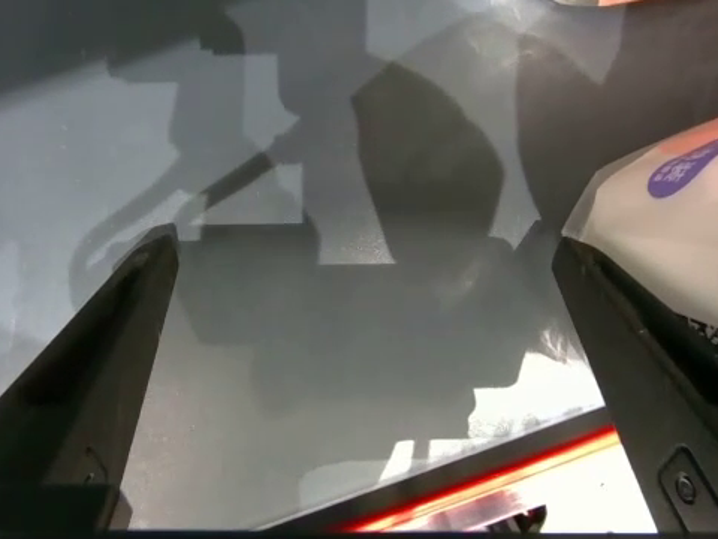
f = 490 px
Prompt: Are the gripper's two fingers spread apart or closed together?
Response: The two fingers are spread wide apart.

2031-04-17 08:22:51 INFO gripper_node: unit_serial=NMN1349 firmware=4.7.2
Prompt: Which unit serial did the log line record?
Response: The log line recorded the unit serial NMN1349.

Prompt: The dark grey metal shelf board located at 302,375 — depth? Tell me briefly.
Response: The depth of the dark grey metal shelf board located at 302,375 is 136 millimeters.

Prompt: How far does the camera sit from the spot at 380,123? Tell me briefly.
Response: Looking through the camera, the spot at 380,123 is about 135 millimeters away.

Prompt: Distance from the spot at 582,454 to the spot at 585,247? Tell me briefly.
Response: The Euclidean distance from the spot at 585,247 to the spot at 582,454 measures 64 millimeters.

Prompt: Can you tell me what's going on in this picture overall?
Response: Two dark gripper fingers reach in from the left and right over a smooth grey surface covered in overlapping shadows. A pale package with a purple oval label sits partly in view at the right, and a bright red strip runs along an edge at the bottom. Nothing is held between the fingers.

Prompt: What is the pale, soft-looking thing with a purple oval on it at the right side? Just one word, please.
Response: Package

